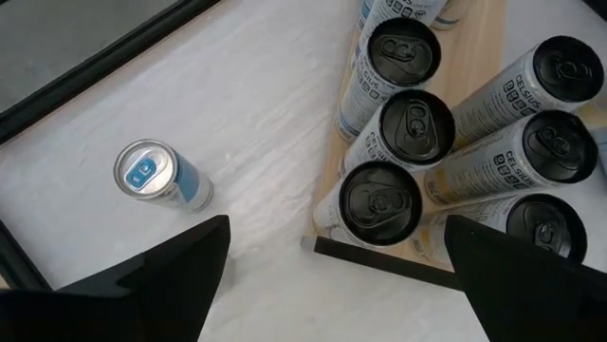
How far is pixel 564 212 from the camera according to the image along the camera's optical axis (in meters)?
0.203

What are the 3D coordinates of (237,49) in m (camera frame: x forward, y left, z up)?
(0.432, 0.097, 0.175)

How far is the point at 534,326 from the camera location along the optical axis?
69 millimetres

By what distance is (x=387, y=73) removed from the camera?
223mm

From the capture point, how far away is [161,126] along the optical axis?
15.80 inches

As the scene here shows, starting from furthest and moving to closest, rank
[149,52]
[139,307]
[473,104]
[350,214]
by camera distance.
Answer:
[149,52] → [473,104] → [350,214] → [139,307]

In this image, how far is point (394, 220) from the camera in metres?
0.193

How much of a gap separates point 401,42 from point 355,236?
5.69 inches

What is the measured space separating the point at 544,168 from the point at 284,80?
0.319m

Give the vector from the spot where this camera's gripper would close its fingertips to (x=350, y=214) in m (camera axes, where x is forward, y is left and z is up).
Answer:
(0.084, -0.018, -0.006)

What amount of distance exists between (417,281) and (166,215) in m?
0.325

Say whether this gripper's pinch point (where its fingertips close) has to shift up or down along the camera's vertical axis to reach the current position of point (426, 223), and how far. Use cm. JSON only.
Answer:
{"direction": "down", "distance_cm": 3.3}

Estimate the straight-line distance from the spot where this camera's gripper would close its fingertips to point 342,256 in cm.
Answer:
10.5

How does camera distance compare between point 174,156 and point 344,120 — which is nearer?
point 174,156

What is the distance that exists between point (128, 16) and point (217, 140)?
0.745 feet

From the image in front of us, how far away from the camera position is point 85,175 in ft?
1.251

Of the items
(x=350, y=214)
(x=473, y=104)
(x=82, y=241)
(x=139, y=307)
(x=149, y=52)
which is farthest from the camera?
(x=149, y=52)

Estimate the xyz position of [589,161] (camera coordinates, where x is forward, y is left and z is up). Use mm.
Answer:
(212, -198, 8)

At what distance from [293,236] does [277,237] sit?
2.0cm

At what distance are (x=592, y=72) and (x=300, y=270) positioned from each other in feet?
1.083

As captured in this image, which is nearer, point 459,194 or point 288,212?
point 459,194

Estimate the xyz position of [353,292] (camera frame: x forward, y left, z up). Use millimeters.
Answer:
(377, -58, -145)

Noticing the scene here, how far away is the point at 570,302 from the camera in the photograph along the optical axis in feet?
0.197

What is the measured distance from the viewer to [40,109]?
0.388 metres

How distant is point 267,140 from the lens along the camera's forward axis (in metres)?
0.408

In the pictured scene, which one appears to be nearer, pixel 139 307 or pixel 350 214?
pixel 139 307

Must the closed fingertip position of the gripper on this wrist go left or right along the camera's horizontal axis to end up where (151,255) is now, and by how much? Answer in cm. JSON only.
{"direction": "left", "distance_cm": 4.7}
